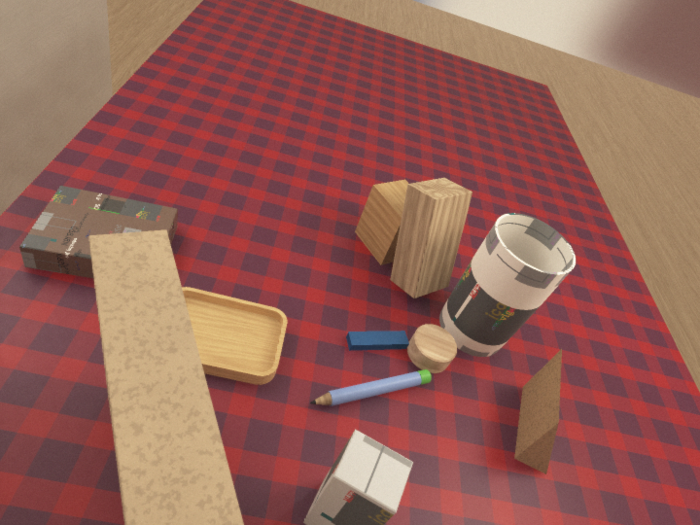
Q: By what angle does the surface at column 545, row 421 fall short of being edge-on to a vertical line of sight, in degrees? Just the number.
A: 0
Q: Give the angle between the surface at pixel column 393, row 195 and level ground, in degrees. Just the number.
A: 0
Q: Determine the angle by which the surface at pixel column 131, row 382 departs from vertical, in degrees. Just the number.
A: 90
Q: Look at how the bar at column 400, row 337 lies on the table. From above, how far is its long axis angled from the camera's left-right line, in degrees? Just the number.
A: 13
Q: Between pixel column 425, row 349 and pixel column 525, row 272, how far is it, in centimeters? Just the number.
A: 12.6
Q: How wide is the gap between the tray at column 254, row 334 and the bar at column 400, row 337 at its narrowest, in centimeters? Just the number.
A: 6.5
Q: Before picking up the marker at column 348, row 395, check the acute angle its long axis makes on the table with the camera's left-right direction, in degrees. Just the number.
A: 22
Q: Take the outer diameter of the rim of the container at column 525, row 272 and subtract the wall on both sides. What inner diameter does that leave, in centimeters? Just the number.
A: 7.9
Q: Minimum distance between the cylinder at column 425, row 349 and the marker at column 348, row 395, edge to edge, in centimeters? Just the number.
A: 0.4
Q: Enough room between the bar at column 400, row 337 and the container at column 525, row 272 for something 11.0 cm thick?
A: no
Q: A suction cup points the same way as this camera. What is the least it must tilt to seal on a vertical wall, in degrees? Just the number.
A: 43
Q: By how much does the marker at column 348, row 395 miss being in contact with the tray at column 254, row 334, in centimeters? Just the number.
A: 4.2
